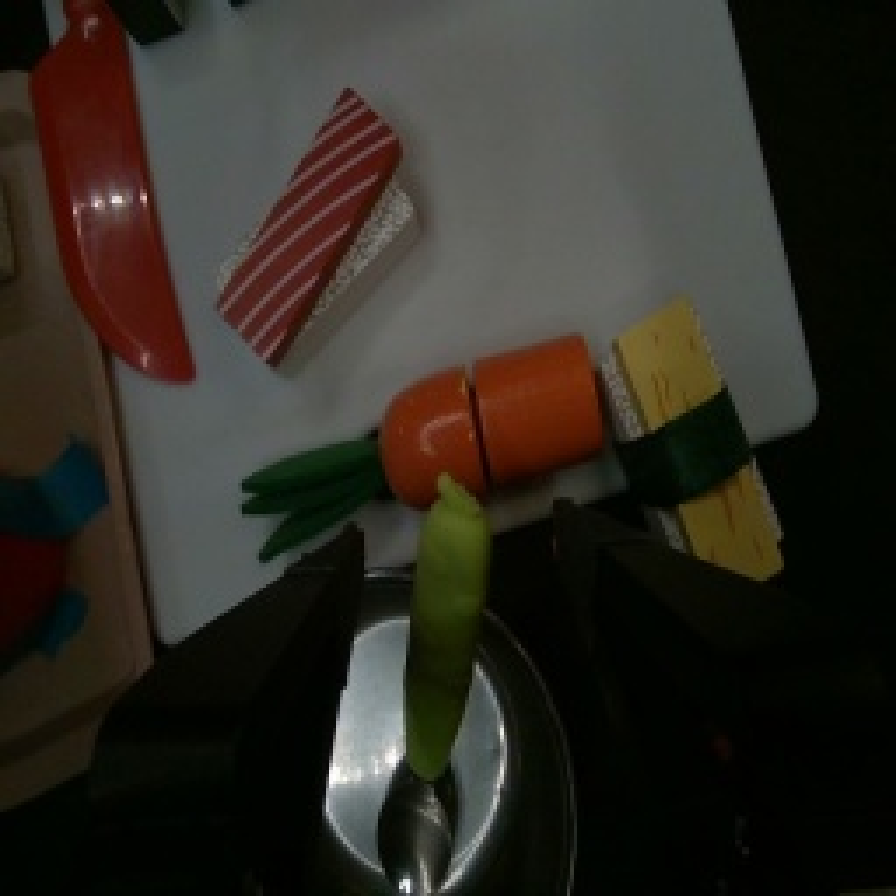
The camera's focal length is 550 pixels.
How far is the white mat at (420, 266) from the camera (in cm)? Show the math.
True span ≈ 24.6 cm
Opposite edges: (187, 321), (766, 186)
Span in pixels = √((766 − 187)² + (321 − 186)²) = 595 px
Depth = focal length × true span / span in pixels = 550 × 24.6 / 595 = 22.7 cm
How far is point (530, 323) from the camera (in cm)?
22.6
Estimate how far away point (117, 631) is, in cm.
22.9
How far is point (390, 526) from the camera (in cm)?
22.6
